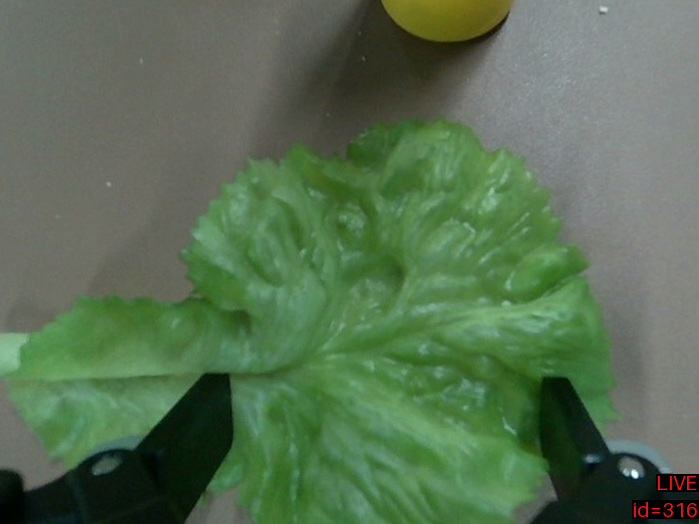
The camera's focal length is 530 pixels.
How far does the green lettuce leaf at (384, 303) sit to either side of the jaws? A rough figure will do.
left: 1 mm

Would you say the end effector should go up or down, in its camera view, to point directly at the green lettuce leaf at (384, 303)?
up

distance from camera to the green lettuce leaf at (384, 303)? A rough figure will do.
approx. 139 mm

